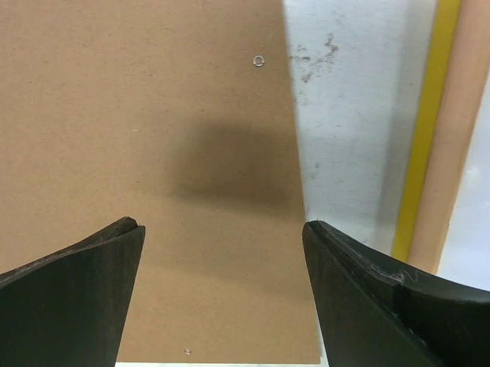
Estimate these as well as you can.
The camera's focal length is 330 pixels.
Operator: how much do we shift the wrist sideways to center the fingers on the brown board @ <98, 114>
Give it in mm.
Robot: Laterally, the brown board @ <98, 114> lies away from the gripper tips by 63 millimeters left.
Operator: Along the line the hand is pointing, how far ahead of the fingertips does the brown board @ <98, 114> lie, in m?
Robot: The gripper's remaining advance to be level with the brown board @ <98, 114> is 0.053 meters.
